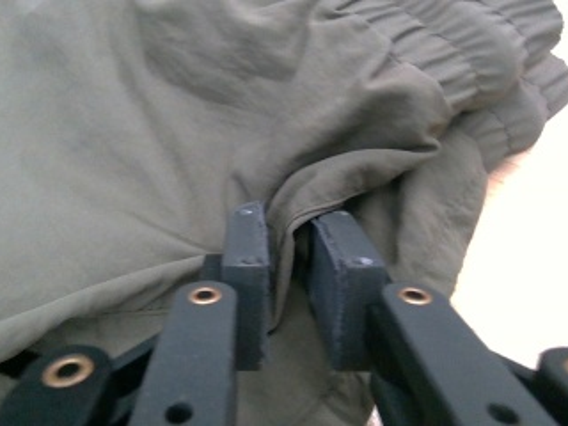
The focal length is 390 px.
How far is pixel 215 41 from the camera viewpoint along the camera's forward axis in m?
0.14

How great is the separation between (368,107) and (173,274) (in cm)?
7.1

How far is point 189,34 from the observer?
0.477ft

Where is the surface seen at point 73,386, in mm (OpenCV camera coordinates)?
(-29, 24, 50)

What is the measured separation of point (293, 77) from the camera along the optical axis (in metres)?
0.14

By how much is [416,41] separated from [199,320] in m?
0.12

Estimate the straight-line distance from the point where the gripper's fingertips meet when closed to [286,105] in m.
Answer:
0.04

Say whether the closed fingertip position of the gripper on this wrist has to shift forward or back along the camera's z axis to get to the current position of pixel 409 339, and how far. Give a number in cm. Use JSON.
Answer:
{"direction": "back", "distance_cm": 5.2}

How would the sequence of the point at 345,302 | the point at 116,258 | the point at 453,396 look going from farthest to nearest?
the point at 116,258, the point at 345,302, the point at 453,396

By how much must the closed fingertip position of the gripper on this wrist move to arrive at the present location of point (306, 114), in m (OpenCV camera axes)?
(0.006, -0.037, 0.006)

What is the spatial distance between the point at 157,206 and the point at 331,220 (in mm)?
52

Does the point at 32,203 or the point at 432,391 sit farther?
the point at 32,203

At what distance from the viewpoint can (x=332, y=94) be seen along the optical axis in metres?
0.12

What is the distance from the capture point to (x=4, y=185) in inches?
4.50

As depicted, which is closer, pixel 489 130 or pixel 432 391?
pixel 432 391

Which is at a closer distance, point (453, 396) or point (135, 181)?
point (453, 396)

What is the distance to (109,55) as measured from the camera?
148 millimetres

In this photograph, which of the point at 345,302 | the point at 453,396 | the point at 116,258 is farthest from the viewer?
the point at 116,258

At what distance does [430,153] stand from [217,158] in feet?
0.21

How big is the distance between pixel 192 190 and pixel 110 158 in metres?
0.03

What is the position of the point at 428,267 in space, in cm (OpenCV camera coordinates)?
(3.5, 1.3, 9.6)

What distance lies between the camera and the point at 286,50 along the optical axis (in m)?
0.14

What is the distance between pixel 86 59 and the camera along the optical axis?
0.15 meters

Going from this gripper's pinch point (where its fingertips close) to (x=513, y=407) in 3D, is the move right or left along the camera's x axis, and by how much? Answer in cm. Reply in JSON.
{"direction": "right", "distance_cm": 2.8}

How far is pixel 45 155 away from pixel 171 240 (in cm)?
5.9

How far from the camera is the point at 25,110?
136mm

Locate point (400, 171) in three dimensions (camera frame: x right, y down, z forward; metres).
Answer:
(0.032, -0.012, 0.109)
